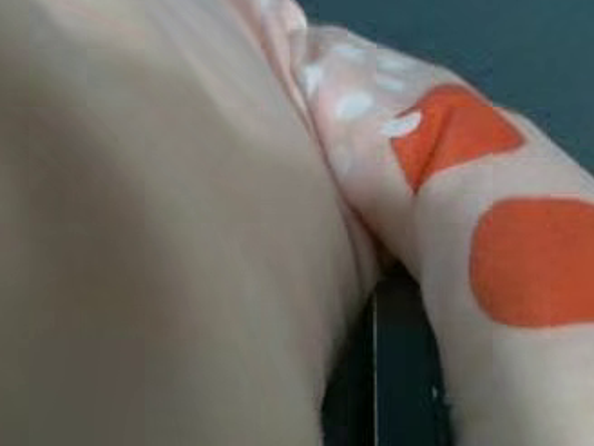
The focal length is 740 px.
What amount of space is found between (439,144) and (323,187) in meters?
0.022

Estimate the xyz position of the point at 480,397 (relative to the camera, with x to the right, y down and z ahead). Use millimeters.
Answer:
(17, 17, 68)

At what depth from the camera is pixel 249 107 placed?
0.107 m

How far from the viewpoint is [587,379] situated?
2.56 inches

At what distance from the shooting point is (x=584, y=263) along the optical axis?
0.233 feet

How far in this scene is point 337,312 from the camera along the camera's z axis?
0.089 metres

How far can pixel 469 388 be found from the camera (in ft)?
0.228

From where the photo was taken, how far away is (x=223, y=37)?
0.103m

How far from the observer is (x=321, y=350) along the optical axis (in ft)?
0.263

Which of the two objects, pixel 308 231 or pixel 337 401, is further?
pixel 308 231

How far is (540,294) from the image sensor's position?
0.228 ft

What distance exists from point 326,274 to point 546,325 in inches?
1.28

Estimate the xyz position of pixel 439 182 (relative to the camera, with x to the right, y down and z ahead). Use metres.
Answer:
(0.018, -0.005, 0.089)

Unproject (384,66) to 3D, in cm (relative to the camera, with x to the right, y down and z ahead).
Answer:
(1.4, -2.4, 11.1)

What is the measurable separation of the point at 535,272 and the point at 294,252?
0.103 feet

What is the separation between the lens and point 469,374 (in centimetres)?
7.0

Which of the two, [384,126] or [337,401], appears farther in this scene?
[384,126]

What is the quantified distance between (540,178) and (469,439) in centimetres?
2.9

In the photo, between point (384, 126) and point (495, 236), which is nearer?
point (495, 236)

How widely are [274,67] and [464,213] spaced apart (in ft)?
0.143

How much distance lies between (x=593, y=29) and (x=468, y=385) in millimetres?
268
